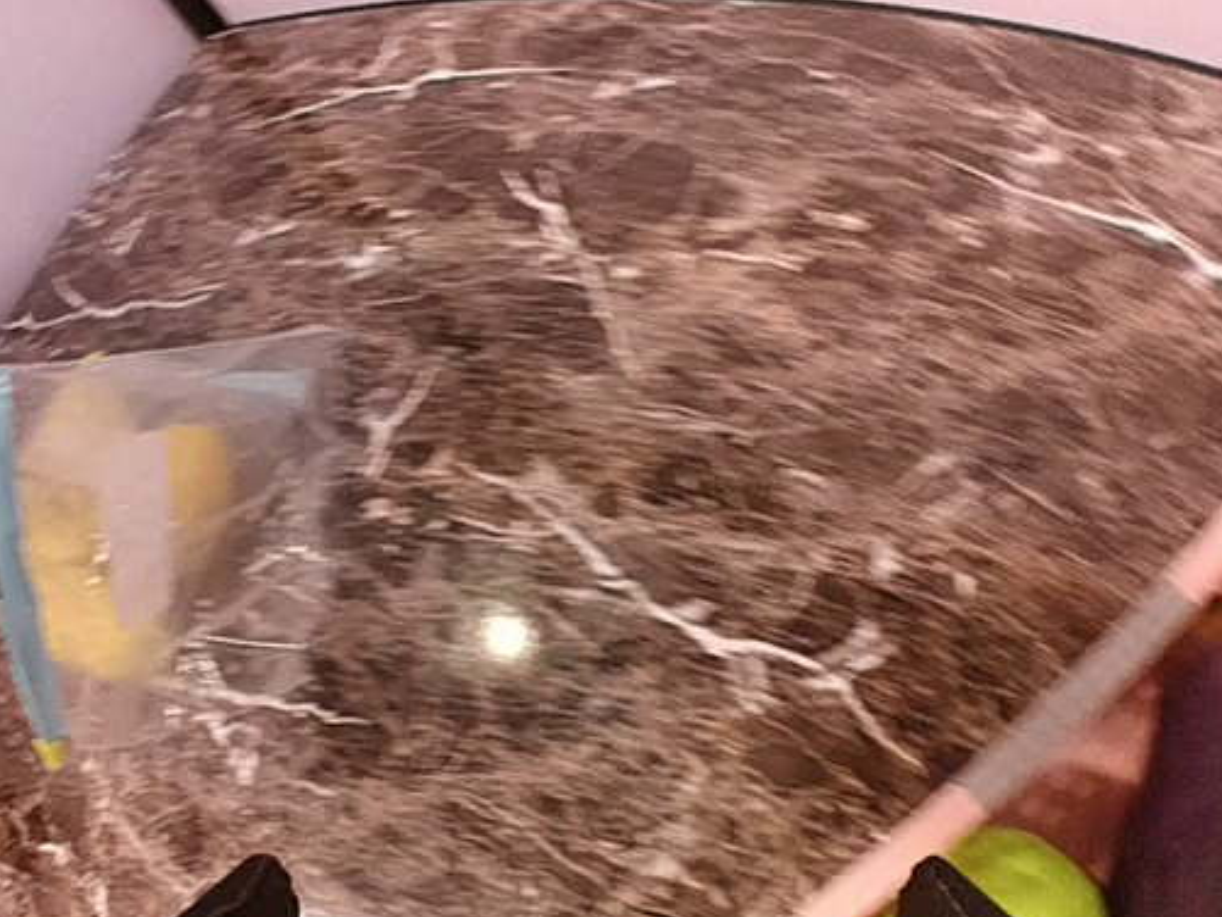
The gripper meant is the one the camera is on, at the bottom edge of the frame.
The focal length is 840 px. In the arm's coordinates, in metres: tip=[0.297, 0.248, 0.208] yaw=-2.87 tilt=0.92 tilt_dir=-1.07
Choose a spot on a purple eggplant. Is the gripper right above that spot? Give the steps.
Purple eggplant: pixel (1220, 888)
Spot straight below the gripper: (763, 873)
Error right in the picture ≈ 0.136 m
Error up in the picture ≈ -0.021 m
Picture right, in the arm's axes = (cos(yaw), sin(yaw)) = (cos(-2.87), sin(-2.87)) = (-0.963, -0.268)
Picture up, in the arm's axes = (-sin(yaw), cos(yaw)) = (0.268, -0.963)
Move = error right * picture right + error up * picture up = 0.136 * (-0.963, -0.268) + (-0.021) * (0.268, -0.963) = (-0.137, -0.016) m
New position = tip + move = (0.297, 0.248) + (-0.137, -0.016) = (0.160, 0.232) m
Distance to move = sqrt((-0.137)^2 + (-0.016)^2) = 0.138 m
Lined up (within 0.02 m)? 0.138 >= 0.02, so no
